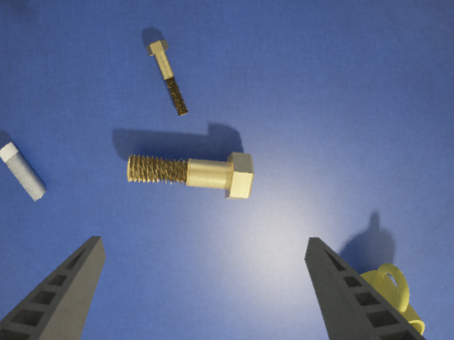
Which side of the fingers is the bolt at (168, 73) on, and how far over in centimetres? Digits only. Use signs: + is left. 2.4
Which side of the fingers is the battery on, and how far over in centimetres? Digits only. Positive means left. 14.2
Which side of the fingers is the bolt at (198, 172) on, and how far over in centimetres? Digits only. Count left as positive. 0.5
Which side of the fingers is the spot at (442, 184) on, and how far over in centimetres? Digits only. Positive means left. -24.7
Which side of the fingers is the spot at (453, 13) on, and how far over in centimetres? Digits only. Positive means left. -22.5
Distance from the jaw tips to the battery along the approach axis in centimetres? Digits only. 9.8
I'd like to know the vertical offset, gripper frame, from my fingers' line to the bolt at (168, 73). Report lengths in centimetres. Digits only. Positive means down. -5.9
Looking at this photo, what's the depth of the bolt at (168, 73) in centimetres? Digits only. 18.4
